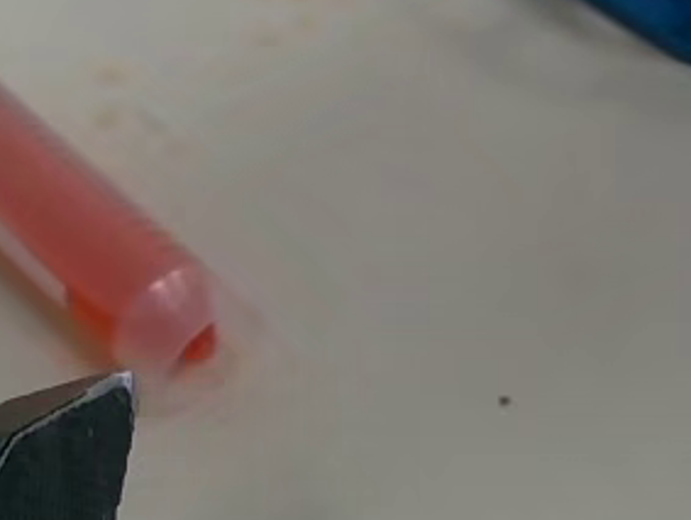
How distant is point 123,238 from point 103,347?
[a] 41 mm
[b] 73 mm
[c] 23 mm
[c] 23 mm
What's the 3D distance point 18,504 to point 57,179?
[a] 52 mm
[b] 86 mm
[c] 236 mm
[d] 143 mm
[d] 143 mm
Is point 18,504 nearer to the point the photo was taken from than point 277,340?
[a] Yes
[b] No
[a] Yes
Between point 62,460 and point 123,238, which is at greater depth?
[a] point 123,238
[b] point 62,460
[a] point 123,238
